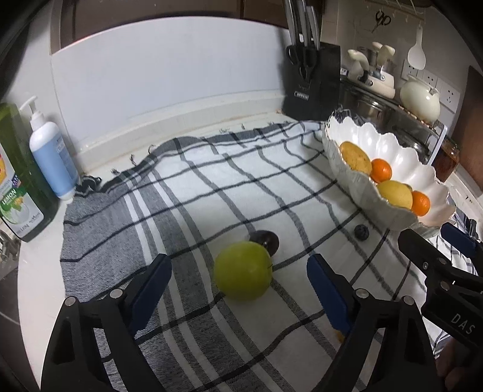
Question: Which direction word would mislead someone about where the small dark fruit at pixel (361, 232) is relative to the green apple, left or right?
Answer: left

Question: Which side of the image centre is crowded by the black knife block at pixel (314, 99), right or left?
Answer: right

Question: If the photo is cropped starting at the upper edge, would the green apple be removed before the black knife block at pixel (314, 99)?
Answer: no

Question: If the green apple and the black knife block at pixel (314, 99) swapped places, would the green apple end up closer to the camera than it is now?
Answer: no

Question: If the camera faces along -z, as in OpenGL, which would have the smaller z coordinate, the green apple or the black knife block at pixel (314, 99)?
Answer: the black knife block

Question: Which of the two gets the larger horizontal pixel coordinate, the green apple or the small dark fruit at pixel (361, 232)?
Answer: the small dark fruit

